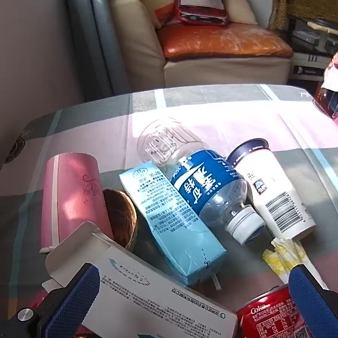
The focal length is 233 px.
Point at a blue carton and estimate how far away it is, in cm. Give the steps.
Position in the image: (172, 225)
Edge pixels: (153, 236), (192, 209)
Size in the image = sqrt((192 - 153)^2 + (236 - 209)^2) = 47 px
Actual size ≈ 4.0 cm
Depth = focal length * actual size / size in the image = 233 * 4.0 / 47 = 19.8 cm
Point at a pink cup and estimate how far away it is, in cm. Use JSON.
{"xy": [74, 191], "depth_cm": 17.5}
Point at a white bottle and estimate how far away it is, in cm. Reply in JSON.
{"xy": [274, 191], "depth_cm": 20.8}
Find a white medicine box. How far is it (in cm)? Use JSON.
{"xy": [161, 316], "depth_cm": 13.1}
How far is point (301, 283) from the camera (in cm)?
9.8
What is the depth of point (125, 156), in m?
0.30
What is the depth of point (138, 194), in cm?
20.2
